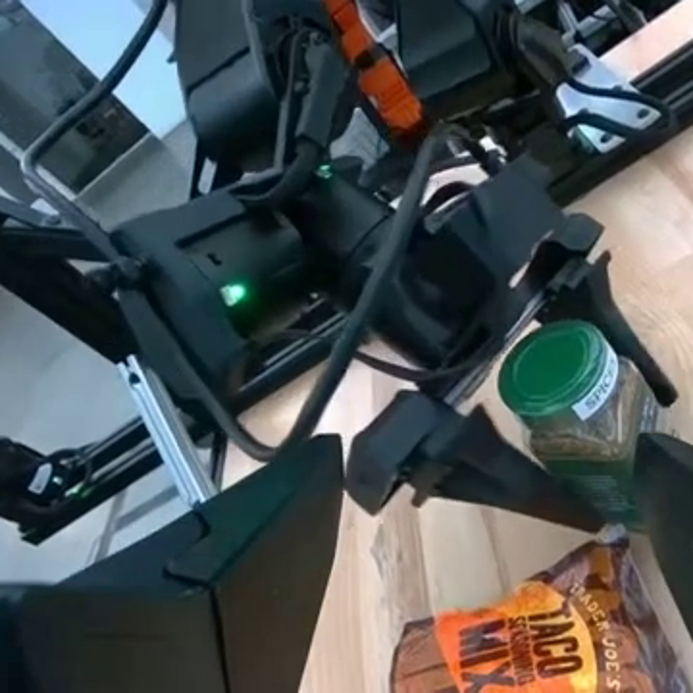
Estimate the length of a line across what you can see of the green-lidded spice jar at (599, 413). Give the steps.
Real size: about 5.1 cm
Endpoints: (546, 467), (637, 376)
Size in pixels = sqrt((637 - 546)^2 + (467 - 376)^2) = 129 px
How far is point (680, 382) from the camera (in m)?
0.324
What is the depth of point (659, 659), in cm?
24.3
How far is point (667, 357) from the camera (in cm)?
33.8
